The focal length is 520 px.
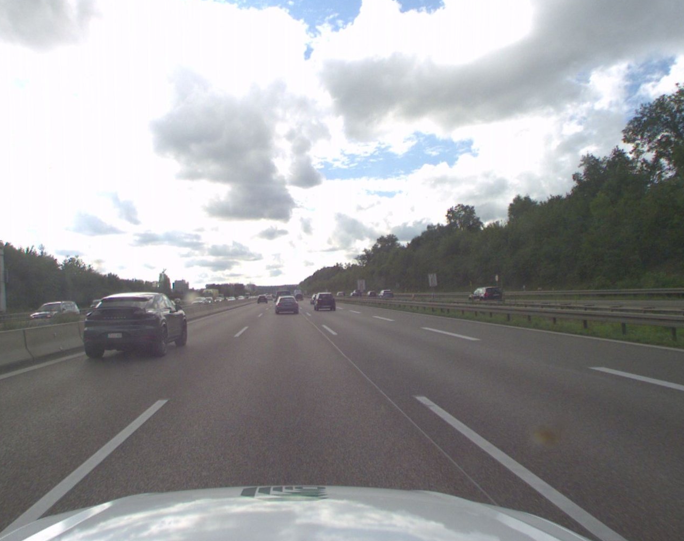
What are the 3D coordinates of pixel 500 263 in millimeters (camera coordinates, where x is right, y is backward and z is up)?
(19303, -68219, 761)

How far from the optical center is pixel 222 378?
914 centimetres

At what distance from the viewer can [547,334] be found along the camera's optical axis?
16.7m

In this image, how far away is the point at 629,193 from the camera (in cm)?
5287

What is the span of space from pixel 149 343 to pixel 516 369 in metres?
7.62

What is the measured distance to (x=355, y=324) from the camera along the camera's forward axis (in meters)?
23.4

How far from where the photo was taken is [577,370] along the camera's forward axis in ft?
31.3

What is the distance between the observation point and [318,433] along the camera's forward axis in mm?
5548

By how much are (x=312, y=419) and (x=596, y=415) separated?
10.8ft

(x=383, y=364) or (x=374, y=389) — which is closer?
(x=374, y=389)

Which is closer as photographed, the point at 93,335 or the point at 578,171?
the point at 93,335

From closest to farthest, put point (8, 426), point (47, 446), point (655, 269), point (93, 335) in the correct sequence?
point (47, 446), point (8, 426), point (93, 335), point (655, 269)

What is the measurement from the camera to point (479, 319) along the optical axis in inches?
993

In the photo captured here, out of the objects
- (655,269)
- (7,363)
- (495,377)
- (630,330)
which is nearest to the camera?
(495,377)

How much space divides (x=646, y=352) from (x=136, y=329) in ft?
36.0

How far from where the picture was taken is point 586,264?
50.0 m

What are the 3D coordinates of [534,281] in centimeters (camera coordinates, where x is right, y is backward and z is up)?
(2007, -5857, -131)

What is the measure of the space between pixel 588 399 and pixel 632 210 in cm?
4473

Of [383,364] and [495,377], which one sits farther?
[383,364]

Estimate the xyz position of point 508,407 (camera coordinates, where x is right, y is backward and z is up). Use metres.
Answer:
(2.02, -6.74, -1.70)

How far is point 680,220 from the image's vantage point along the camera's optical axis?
1587 inches

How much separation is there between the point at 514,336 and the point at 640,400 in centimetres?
937

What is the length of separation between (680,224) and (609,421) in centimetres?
3972
